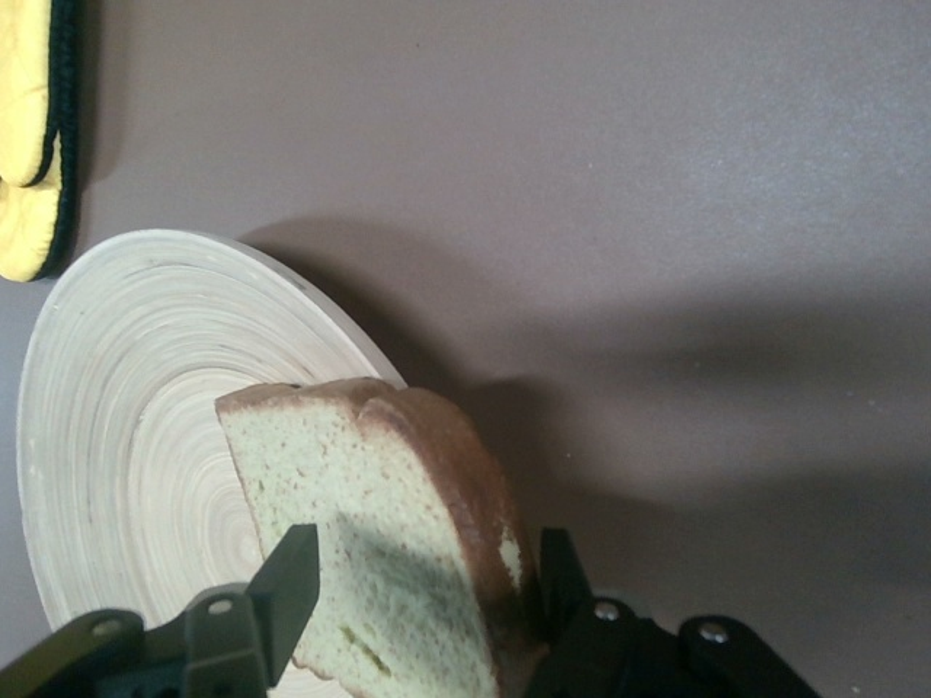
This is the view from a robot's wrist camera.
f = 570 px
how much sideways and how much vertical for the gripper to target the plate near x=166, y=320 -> Move 12.0cm to the left and 6.3cm up to align with the plate.
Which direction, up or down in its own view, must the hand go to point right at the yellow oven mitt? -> In the picture, up.
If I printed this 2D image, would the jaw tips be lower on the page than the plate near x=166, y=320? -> Yes.
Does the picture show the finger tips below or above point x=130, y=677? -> In the picture, the finger tips are above point x=130, y=677.
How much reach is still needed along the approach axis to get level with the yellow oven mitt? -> Around 12.2cm forward.
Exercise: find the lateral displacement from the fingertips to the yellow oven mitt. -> Looks like 18.9cm to the left.
